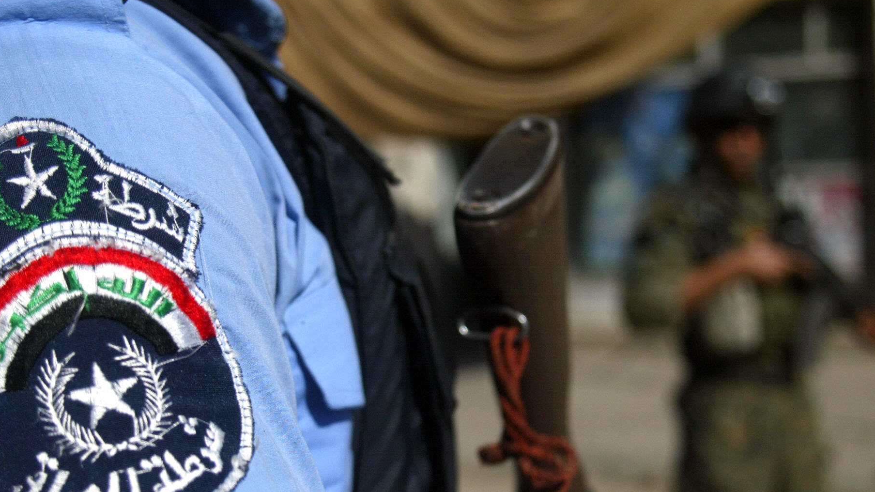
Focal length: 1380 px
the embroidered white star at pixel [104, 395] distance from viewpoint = 42 centimeters.
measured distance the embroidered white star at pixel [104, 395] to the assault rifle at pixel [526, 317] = 26 centimeters.
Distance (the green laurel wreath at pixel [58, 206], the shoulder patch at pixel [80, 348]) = 5 centimeters.
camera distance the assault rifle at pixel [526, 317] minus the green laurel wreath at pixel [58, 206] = 21 centimeters.
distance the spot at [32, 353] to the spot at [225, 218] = 8 centimeters.
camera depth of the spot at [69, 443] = 42 centimeters.
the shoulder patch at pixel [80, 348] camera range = 42 centimeters.
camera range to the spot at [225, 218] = 45 centimeters.
